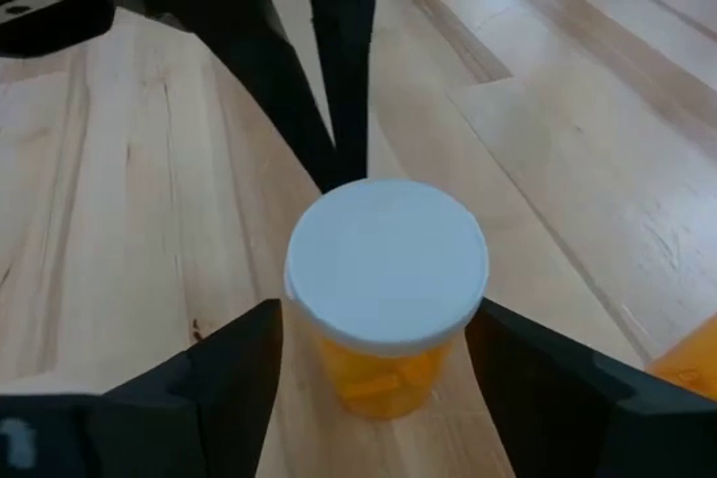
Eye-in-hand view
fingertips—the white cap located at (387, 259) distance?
2.2 centimetres
